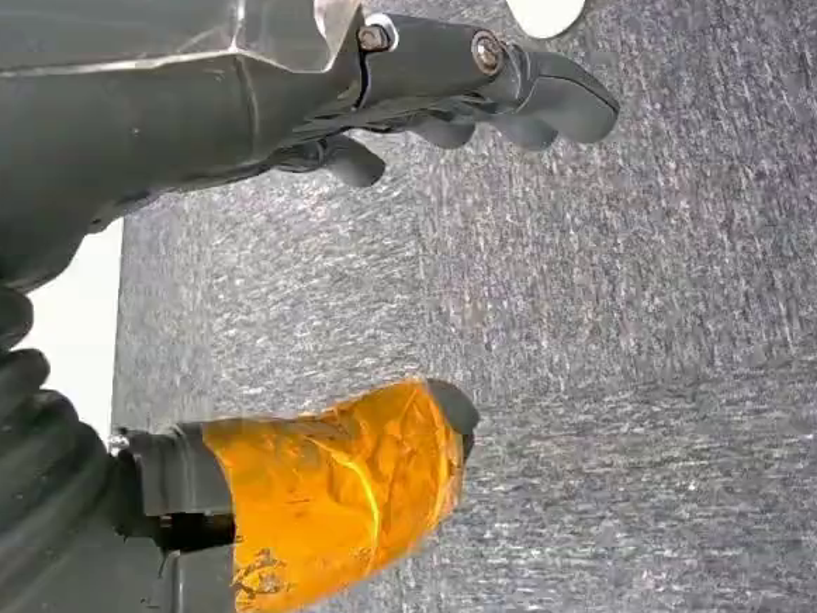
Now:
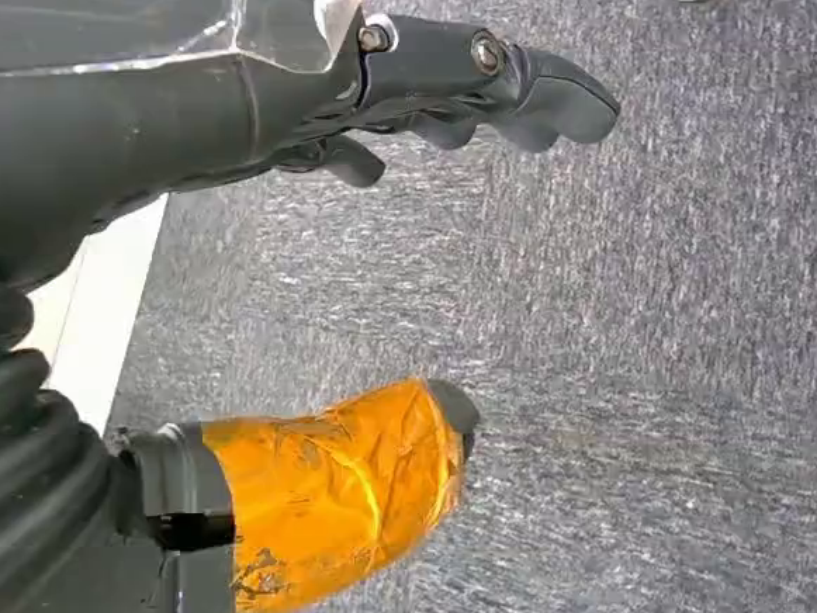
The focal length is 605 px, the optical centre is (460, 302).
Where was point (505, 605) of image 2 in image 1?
out of view
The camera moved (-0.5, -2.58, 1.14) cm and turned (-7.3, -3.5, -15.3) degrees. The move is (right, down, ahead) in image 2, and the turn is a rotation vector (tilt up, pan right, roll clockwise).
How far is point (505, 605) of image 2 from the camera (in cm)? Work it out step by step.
Match in image 1: out of view, so can't triangulate
Depth by eye ≈ 56.7 cm
